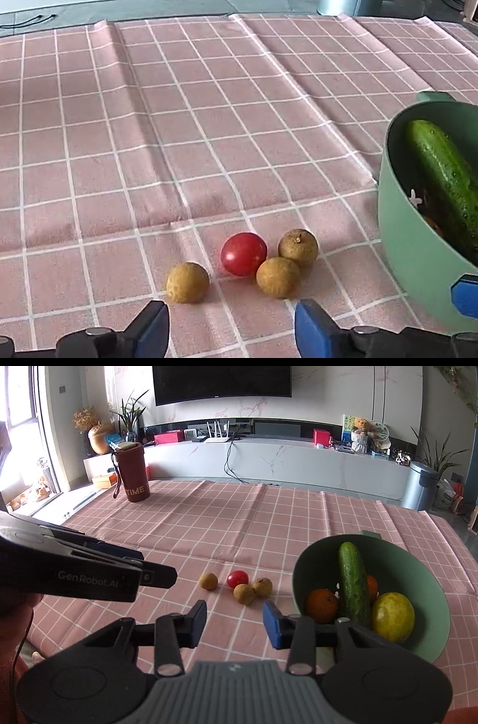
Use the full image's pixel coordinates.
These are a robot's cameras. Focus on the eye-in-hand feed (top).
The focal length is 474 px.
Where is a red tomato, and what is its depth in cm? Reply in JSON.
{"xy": [244, 253], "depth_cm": 28.3}
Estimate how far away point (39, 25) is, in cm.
139.1
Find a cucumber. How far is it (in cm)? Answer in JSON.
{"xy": [450, 193], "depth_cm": 29.0}
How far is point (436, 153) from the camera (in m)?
0.296
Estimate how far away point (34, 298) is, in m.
0.261
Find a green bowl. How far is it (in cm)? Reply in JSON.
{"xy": [407, 218], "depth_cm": 24.8}
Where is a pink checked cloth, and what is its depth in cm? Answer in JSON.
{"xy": [38, 169], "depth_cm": 34.1}
